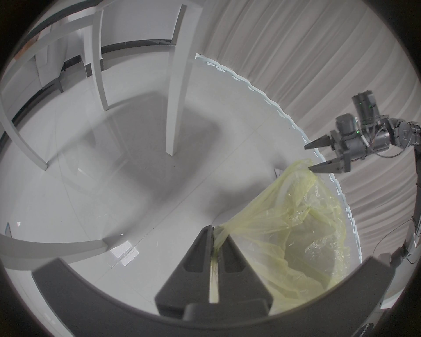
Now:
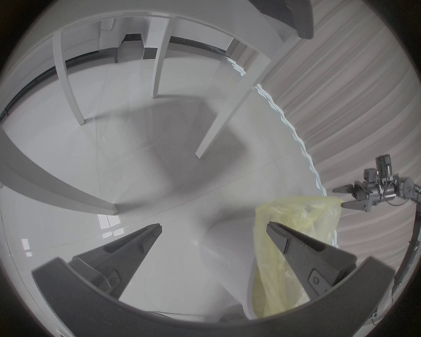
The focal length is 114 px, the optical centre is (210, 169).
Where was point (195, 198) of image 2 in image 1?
[183, 200]
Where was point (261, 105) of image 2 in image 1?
[223, 80]
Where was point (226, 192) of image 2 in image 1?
[215, 181]
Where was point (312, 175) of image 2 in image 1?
[297, 133]
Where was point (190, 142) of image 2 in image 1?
[157, 141]
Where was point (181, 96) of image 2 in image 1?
[135, 98]
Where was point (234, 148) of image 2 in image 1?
[207, 131]
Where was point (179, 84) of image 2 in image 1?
[129, 87]
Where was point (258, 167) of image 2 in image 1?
[240, 143]
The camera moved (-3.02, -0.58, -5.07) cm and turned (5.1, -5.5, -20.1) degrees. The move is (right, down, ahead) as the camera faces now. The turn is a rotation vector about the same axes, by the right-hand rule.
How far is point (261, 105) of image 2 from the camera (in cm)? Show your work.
Same point in image 1: (223, 80)
Lens distortion: too large to triangulate
Depth ≈ 92.8 cm
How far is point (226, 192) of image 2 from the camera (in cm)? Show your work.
Same point in image 1: (215, 181)
Lens distortion: small
Without the rotation = (215, 181) rotated by (-5.1, 5.5, 20.1) degrees = (220, 194)
Parallax in x = 220 − 226 = -6 px, too small to triangulate
Depth ≈ 41.4 cm
